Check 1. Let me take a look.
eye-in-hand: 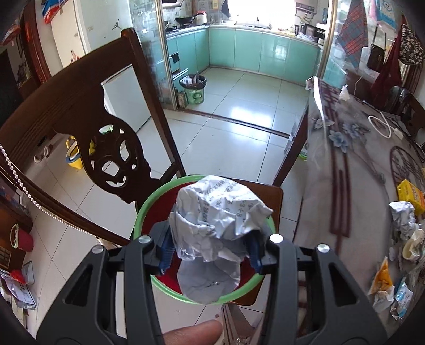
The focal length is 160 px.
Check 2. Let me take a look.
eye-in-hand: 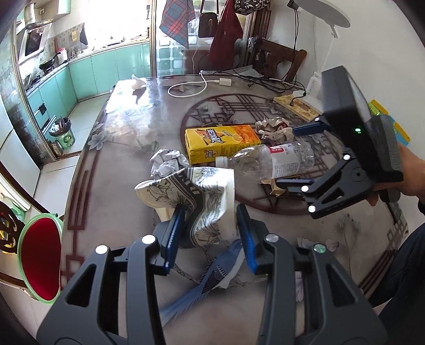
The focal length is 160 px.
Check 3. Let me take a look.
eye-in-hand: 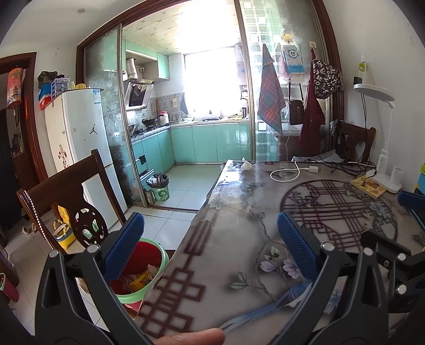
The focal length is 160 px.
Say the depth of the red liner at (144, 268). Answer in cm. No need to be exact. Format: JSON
{"value_cm": 50}

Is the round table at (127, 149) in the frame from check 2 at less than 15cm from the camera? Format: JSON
{"value": false}

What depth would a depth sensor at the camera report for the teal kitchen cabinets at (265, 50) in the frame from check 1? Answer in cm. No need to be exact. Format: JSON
{"value_cm": 186}

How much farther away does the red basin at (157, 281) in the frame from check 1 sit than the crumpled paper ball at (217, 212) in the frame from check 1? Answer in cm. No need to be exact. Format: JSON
{"value_cm": 13}

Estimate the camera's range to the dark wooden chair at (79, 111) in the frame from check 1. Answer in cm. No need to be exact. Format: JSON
{"value_cm": 23}

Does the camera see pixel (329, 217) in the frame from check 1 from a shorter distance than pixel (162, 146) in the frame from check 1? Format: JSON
{"value": true}

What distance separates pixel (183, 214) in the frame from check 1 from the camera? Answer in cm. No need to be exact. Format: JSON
{"value_cm": 8}

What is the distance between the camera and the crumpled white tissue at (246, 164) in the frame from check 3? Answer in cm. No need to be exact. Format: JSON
{"value_cm": 73}

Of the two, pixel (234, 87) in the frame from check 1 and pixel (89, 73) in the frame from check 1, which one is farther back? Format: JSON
{"value": "pixel (234, 87) in the frame from check 1"}

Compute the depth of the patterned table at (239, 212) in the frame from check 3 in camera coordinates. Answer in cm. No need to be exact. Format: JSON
{"value_cm": 45}

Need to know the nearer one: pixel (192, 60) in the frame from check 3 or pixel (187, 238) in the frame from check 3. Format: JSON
{"value": "pixel (187, 238) in the frame from check 3"}

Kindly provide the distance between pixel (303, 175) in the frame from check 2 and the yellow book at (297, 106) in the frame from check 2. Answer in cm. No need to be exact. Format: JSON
{"value_cm": 34}

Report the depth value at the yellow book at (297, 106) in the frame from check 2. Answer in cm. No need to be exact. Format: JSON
{"value_cm": 51}

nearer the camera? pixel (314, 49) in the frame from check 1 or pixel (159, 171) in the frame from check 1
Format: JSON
{"value": "pixel (159, 171) in the frame from check 1"}

